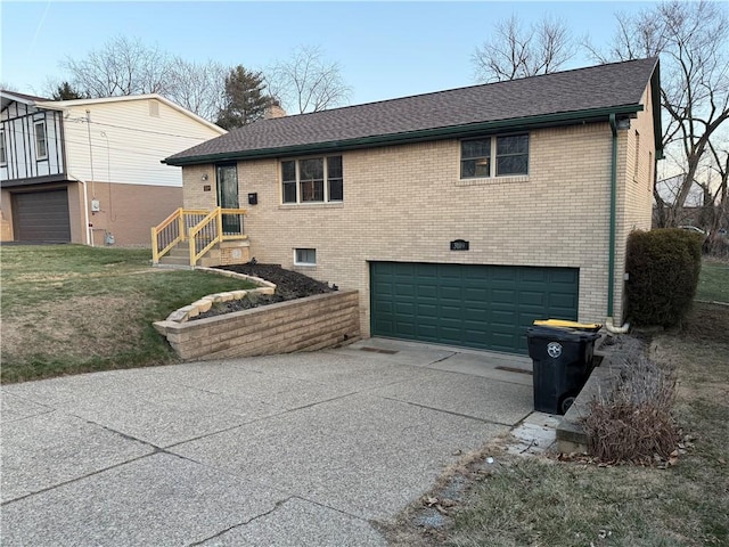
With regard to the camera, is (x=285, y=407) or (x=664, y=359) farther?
(x=664, y=359)

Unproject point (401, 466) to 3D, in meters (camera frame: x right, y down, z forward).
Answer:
(0.31, 1.63, 4.44)

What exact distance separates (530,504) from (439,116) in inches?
407

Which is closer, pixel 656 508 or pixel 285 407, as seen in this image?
pixel 656 508

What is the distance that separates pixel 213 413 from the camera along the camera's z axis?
5.74 m

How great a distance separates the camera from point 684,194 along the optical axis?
32438 millimetres

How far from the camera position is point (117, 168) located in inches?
901

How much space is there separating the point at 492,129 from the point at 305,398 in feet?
23.3

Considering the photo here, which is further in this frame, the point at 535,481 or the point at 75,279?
the point at 75,279

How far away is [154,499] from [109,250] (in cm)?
1753

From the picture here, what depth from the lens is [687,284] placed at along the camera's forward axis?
33.9 ft

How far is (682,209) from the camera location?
34.8 meters

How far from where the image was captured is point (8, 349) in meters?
7.03

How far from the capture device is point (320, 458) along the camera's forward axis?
4.54 m

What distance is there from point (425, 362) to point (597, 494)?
22.5ft

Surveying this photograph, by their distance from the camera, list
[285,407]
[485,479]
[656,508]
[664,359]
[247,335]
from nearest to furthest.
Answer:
[656,508], [485,479], [285,407], [664,359], [247,335]

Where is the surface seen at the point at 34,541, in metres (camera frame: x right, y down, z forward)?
(-1.97, 1.60, 3.14)

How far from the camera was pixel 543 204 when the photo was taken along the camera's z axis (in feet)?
35.3

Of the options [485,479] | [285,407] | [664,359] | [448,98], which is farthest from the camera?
[448,98]

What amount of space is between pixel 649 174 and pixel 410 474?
14190 mm

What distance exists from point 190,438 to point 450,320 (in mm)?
8332

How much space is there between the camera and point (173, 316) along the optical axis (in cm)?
909

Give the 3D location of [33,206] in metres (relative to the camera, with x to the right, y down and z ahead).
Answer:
(-15.42, -3.11, 24.58)
